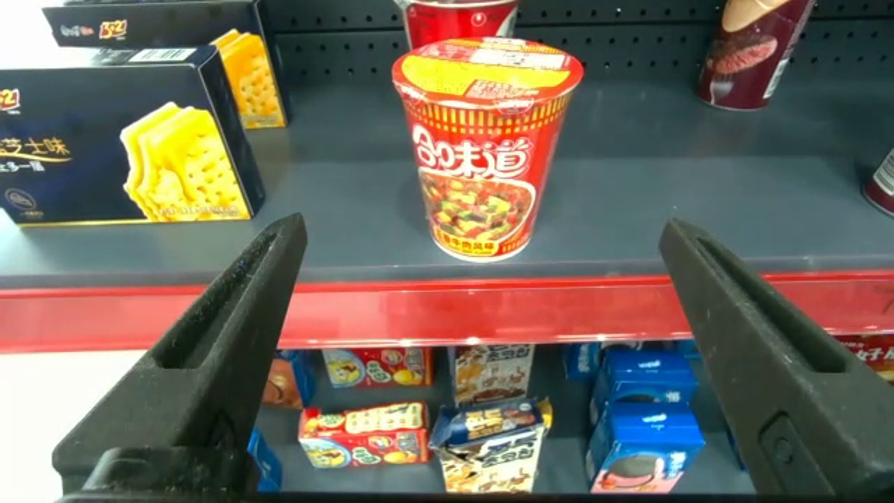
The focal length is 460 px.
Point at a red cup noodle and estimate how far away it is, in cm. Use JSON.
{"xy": [485, 154], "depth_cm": 20.4}
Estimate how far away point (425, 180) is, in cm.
23.4
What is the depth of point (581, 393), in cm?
60.7
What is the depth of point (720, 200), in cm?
29.7
